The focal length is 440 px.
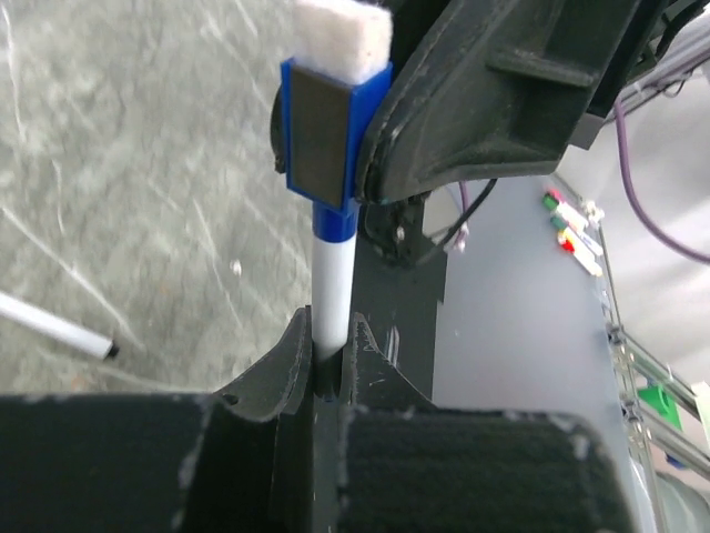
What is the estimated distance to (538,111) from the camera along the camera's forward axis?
0.357ft

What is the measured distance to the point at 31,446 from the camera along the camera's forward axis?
0.031 metres

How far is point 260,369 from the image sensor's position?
0.092 metres

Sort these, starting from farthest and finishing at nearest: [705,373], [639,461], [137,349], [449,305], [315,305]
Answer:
[705,373] → [639,461] → [449,305] → [137,349] → [315,305]

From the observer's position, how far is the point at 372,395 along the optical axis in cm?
7.8

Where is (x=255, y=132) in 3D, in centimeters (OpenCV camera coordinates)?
(-8.0, -11.2, 35.5)

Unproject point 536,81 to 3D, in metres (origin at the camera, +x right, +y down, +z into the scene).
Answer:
(0.045, -0.046, 0.106)

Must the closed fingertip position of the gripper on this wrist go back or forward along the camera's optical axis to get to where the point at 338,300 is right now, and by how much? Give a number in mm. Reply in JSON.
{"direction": "back", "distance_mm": 45}

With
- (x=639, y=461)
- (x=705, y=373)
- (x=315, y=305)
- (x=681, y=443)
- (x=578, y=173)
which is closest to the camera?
(x=315, y=305)

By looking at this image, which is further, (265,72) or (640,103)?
(640,103)

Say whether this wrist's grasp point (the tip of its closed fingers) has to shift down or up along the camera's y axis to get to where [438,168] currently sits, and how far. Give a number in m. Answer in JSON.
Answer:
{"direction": "up", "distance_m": 0.036}

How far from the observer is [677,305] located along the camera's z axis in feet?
3.710

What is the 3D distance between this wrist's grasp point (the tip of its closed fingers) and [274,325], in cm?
15.9

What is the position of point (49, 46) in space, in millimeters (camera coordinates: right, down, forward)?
(-191, -140, 270)

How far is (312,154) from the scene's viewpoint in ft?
0.218

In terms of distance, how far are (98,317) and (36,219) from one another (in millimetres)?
62

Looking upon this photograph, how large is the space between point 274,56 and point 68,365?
324 millimetres

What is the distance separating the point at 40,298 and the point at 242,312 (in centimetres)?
11.1

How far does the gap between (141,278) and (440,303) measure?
0.890 feet

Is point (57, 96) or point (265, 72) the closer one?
point (57, 96)

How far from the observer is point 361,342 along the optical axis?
11.0 centimetres

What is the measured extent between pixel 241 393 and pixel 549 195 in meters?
0.734

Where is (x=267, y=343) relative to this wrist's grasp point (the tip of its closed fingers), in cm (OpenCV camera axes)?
(-5.1, 3.2, 14.2)

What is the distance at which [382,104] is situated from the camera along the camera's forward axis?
0.063 m

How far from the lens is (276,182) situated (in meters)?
0.350

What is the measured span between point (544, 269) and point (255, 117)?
17.63 inches

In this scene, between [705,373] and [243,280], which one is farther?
[705,373]
